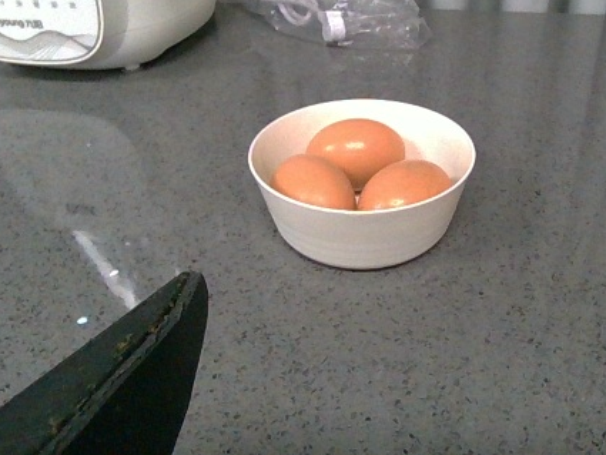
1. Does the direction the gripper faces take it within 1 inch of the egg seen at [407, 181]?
No.
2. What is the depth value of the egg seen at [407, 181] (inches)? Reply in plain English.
The depth is 11.0 inches.
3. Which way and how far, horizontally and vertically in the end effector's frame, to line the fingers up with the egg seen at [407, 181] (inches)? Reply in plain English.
It's 0.2 inches right and 3.1 inches down in the gripper's frame.
